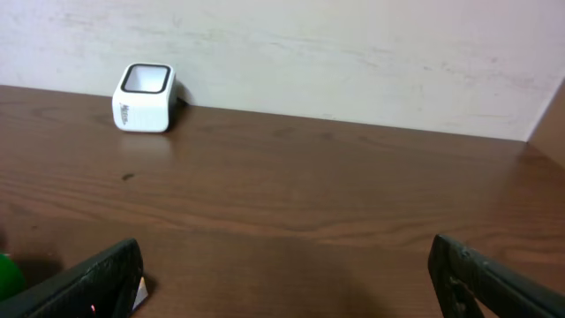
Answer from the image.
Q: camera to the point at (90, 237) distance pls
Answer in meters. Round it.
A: 0.29 meters
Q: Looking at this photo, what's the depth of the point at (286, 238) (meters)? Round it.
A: 0.32 meters
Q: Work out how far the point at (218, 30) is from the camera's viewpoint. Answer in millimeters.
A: 537 millimeters
